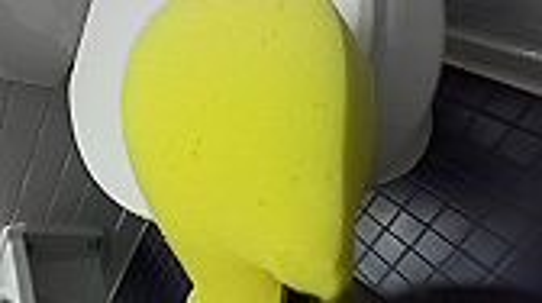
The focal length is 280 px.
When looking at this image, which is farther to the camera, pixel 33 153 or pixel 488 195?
pixel 33 153

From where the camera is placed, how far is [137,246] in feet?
3.506

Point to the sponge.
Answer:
[250, 146]

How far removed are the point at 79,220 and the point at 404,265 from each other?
0.956 meters

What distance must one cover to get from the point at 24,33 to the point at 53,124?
31.9cm

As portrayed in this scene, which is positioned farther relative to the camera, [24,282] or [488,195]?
[24,282]

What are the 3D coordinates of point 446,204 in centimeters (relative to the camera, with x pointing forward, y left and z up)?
(45.8, -30.0, -8.3)

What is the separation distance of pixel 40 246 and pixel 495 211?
1.139 meters

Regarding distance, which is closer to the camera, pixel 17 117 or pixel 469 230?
pixel 469 230

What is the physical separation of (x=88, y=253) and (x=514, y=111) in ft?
3.943

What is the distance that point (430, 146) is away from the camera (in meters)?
0.478

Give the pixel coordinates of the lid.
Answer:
[404,72]

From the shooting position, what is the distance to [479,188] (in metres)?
0.432

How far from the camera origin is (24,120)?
26.95 inches

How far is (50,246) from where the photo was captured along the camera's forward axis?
0.876 meters

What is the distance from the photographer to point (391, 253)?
51.0cm

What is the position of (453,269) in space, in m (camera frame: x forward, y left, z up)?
(0.452, -0.307, -0.186)

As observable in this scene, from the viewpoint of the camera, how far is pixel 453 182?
45.3 centimetres

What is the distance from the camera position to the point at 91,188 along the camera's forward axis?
885mm
